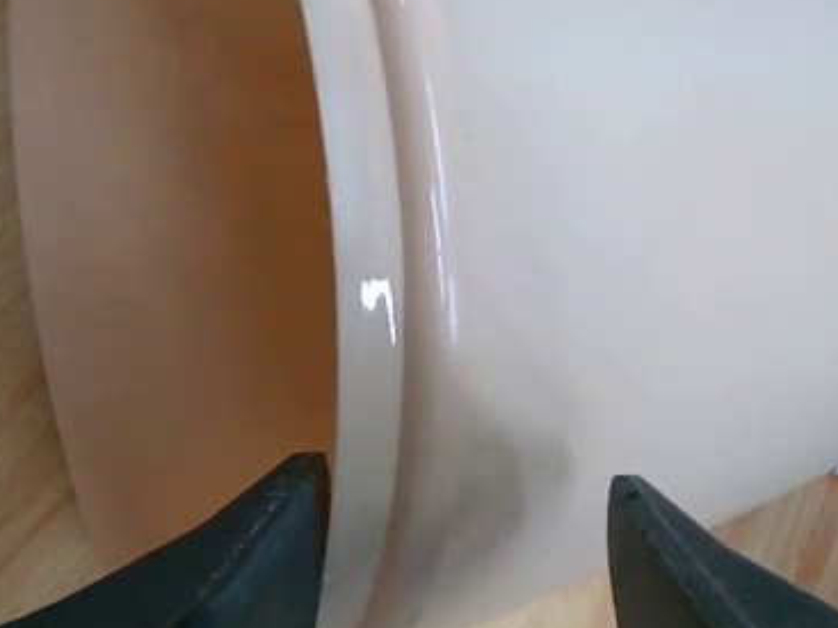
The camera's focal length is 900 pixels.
Q1. Is the gripper's aim off the container seen at (492, 160) by no more than 38 mm? Return JSON.
A1. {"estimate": false}

